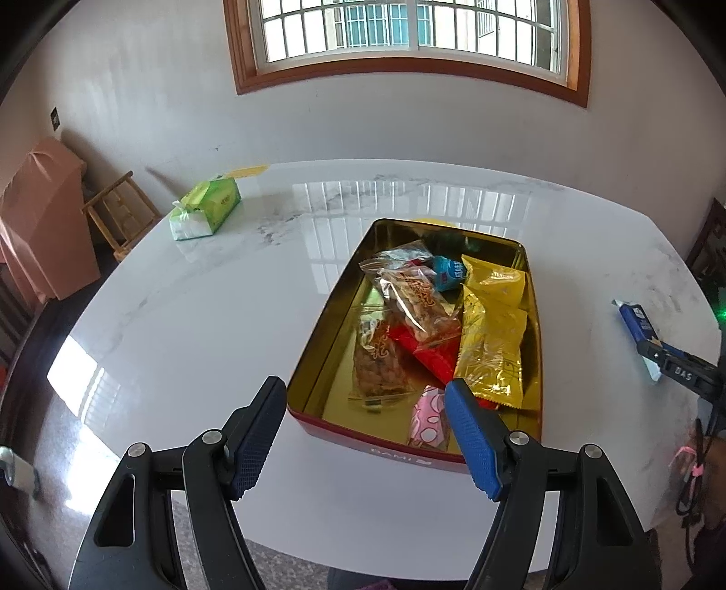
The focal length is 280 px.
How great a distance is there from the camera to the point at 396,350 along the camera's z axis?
0.223 meters

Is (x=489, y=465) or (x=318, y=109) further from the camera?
(x=318, y=109)

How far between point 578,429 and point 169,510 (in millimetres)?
285

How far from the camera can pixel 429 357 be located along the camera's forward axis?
0.708 ft

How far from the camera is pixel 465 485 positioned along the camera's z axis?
167 millimetres

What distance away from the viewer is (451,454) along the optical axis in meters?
0.146

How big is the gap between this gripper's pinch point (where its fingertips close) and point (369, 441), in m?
0.059

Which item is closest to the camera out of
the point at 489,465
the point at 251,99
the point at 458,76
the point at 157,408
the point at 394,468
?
the point at 489,465

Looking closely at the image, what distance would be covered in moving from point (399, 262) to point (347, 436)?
17.2 centimetres

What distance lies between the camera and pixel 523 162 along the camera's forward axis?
96.0 cm

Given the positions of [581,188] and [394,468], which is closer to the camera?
[394,468]

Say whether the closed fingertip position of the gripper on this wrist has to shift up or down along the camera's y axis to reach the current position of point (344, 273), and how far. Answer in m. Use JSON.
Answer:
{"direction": "up", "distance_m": 0.065}

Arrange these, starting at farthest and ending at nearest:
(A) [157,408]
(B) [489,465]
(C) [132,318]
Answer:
(C) [132,318] > (A) [157,408] > (B) [489,465]

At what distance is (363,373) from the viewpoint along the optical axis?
220mm

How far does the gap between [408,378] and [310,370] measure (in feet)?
0.255

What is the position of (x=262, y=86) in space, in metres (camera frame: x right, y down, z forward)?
(-0.434, -0.939, 0.854)

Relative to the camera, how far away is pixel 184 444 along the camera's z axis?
19.5cm

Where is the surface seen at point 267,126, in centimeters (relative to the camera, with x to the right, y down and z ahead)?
(-43.0, -80.3, 100.0)

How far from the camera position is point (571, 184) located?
0.959m

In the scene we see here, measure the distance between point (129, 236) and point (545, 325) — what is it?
1.861 metres

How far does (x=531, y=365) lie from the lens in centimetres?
19.7

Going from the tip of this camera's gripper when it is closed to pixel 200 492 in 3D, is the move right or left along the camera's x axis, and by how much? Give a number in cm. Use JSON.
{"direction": "left", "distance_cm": 4.0}

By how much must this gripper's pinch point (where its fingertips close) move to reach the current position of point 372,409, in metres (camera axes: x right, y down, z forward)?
(0.007, 0.048, 0.086)

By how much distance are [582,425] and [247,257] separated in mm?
449

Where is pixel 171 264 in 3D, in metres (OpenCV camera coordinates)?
(-0.320, -0.070, 0.381)

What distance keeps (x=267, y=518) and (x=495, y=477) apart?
0.184 m

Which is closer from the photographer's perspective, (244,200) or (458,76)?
(244,200)
